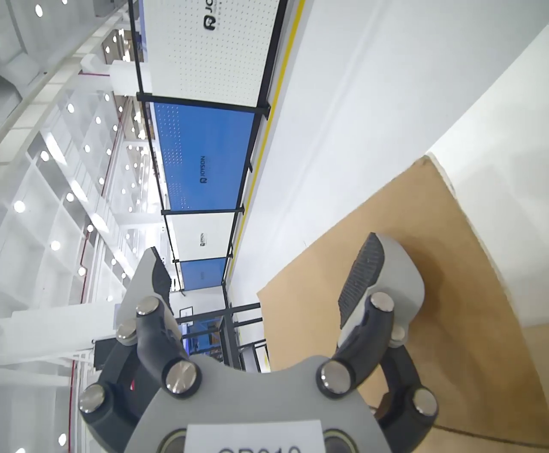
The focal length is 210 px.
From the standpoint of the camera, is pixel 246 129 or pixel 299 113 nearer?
pixel 299 113

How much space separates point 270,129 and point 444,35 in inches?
62.09

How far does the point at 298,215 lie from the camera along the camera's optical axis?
1696 millimetres

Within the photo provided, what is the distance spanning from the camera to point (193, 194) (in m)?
2.54

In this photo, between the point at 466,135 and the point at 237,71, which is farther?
the point at 237,71

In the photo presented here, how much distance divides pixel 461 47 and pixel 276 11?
146.8 cm

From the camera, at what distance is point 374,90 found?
949mm

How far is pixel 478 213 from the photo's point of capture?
186 millimetres

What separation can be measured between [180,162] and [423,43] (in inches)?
83.74

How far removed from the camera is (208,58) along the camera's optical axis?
161.4 cm

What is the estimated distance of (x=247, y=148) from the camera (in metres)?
2.32

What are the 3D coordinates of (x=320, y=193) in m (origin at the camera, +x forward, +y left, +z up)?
(1.416, -0.340, 0.224)

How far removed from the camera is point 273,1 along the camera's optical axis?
141.2 centimetres

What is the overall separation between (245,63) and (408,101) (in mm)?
1480

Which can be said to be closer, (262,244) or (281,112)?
(281,112)

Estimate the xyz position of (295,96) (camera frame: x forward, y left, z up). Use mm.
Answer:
(1599, -201, 1028)

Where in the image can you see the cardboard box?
(450, 258)

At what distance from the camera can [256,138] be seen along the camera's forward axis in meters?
2.33
